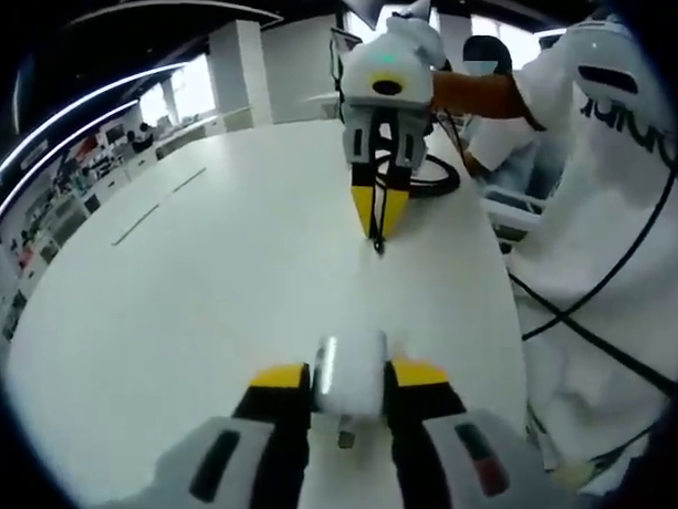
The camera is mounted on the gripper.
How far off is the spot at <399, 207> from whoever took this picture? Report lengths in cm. approx. 20.5 cm
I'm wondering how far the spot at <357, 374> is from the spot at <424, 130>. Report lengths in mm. approx. 204 mm
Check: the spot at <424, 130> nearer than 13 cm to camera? nope
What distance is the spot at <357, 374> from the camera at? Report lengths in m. approx. 0.097 m
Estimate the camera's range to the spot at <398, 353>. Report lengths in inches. approx. 5.4 in
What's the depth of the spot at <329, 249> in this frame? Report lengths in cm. approx. 21.7 cm
